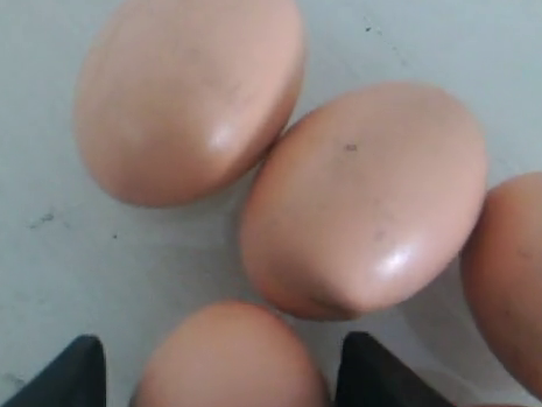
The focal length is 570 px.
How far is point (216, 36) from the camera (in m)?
0.106
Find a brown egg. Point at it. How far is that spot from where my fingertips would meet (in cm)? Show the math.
Where the fingertips would meet: at (228, 375), depth ≈ 12.0 cm
Brown egg: at (190, 81), depth ≈ 10.6 cm
Forward = object depth - fingertip depth = 10.6 - 12.0 = -1.4 cm
Right of the fingertips ≈ -0.7 cm
Down from the fingertips ≈ -5.8 cm
Total distance = √(forward² + right² + down²) = √((-1.4)² + (-0.7)² + (-5.8)²) = 6.0 cm
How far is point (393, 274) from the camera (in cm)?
10.3
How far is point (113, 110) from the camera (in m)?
0.108
